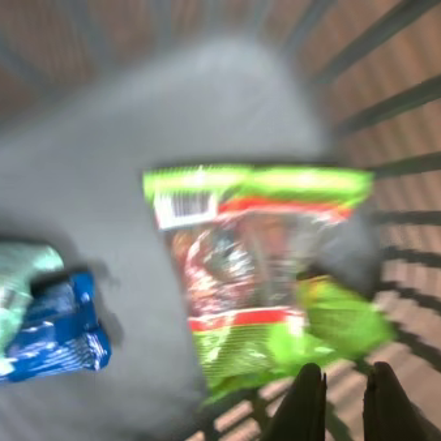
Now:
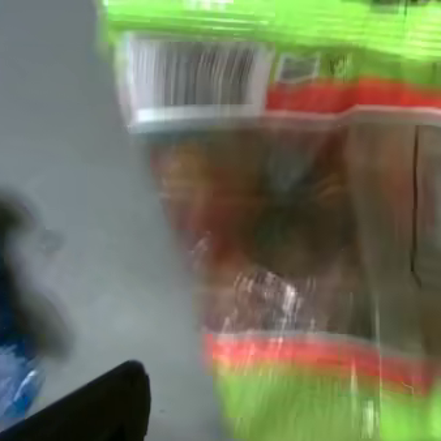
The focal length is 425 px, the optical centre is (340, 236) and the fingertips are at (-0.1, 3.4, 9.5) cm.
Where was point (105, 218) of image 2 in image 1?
[141, 270]
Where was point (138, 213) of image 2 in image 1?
[156, 266]
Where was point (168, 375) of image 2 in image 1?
[171, 349]
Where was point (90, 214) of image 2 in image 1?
[134, 269]
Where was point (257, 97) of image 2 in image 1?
[213, 209]
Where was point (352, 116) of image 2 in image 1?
[247, 213]
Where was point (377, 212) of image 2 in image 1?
[262, 253]
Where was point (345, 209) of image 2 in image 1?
[248, 251]
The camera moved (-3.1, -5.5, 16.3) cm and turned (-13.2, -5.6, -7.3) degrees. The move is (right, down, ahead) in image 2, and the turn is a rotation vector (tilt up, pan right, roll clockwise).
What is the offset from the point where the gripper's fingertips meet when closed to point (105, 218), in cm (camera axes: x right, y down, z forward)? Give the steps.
Match in image 1: (141, 270)
Lens distortion: small
Corrected for the turn = (141, 270) rotated by (13.2, 5.6, 7.3) degrees = (191, 150)
Disparity in x = 191 - 105 = 86 px
Pixels from centre = 191 - 340 = -149 px
Depth = (focal length * move right - pixels from centre * move ahead) / disparity = (425 * (-3.1) - (-149) * 16.3) / 86 = (-1317.5 - (-2428.7)) / 86 = 1111.2 / 86 = 12.9 cm
Right of the camera = (x - centre x) * depth / focal length = (105 - 340) * 12.9 / 425 = -7.1 cm
Down from the camera = (y - centre y) * depth / focal length = (218 - 236) * 12.9 / 425 = -0.5 cm
Offset = (right, down, depth) - fingertips = (-7.1, -0.5, 12.9) - (-0.1, 3.4, 9.5) = (-7.0, -3.9, 3.4) cm
Between the fingers? no
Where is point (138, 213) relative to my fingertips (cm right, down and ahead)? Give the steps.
Match in image 1: (156, 266)
Lens distortion: small
Corrected for the turn = (156, 266) rotated by (13.2, 5.6, 7.3) degrees = (205, 148)
Disparity in x = 205 - 138 = 67 px
Pixels from centre = 205 - 340 = -135 px
Depth = (focal length * move right - pixels from centre * move ahead) / disparity = (425 * (-3.1) - (-135) * 16.3) / 67 = (-1317.5 - (-2200.5)) / 67 = 883 / 67 = 13.2 cm
Right of the camera = (x - centre x) * depth / focal length = (138 - 340) * 13.2 / 425 = -6.3 cm
Down from the camera = (y - centre y) * depth / focal length = (213 - 236) * 13.2 / 425 = -0.7 cm
Offset = (right, down, depth) - fingertips = (-6.3, -0.7, 13.2) - (-0.1, 3.4, 9.5) = (-6.2, -4.1, 3.7) cm
Between the fingers? no
